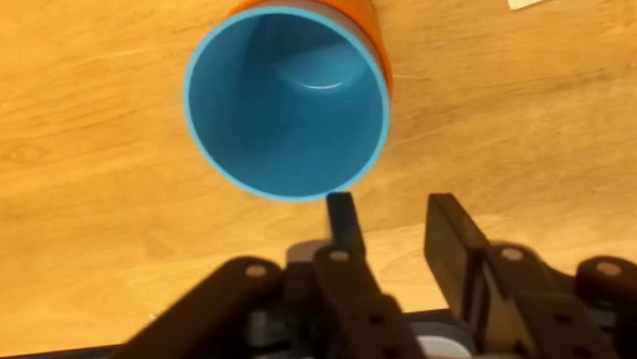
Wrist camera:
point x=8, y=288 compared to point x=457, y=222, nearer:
Point x=457, y=222
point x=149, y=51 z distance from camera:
0.307m
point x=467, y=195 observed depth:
0.329m
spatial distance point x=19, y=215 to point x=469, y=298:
0.343m
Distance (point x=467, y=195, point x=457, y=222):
0.183m
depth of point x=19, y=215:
0.384m
